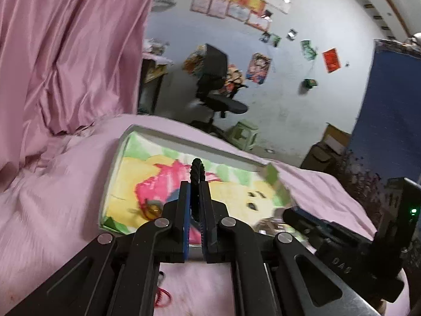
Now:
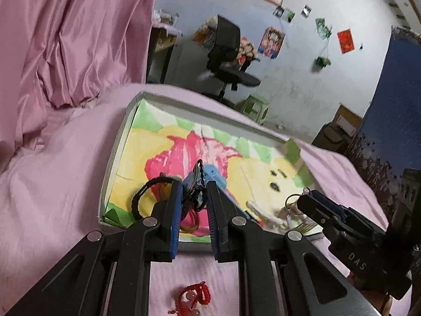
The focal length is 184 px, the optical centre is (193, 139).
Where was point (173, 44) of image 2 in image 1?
[163, 73]
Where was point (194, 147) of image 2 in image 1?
[177, 173]
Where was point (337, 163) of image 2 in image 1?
[321, 182]
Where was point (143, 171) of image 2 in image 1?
[134, 193]
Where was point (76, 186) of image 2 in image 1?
[78, 203]
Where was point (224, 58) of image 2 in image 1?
[212, 86]
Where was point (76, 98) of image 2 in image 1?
[73, 125]
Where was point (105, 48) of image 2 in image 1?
[99, 78]
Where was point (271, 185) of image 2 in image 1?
[249, 204]
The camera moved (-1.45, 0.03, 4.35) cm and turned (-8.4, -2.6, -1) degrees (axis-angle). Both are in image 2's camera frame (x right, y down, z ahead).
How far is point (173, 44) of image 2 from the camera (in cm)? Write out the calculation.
In image 1: (163, 73)
Lens distortion: too large to triangulate
Depth by eye ≈ 176.6 cm
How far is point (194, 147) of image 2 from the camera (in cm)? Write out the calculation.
In image 1: (177, 173)
Lens distortion: small
Corrected for the turn = (177, 173) rotated by (8.4, 2.6, 1) degrees = (185, 145)
Shift in x = 185 - 194 = -9 px, too small to triangulate
Depth by eye ≈ 28.1 cm
